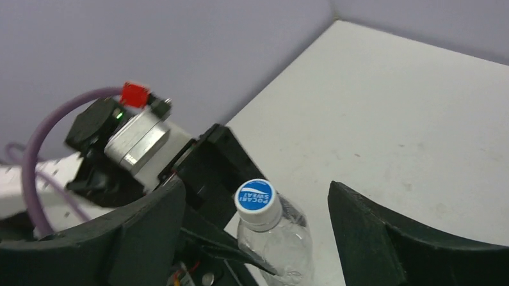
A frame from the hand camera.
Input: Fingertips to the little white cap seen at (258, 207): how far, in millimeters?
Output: Roughly 39 millimeters.
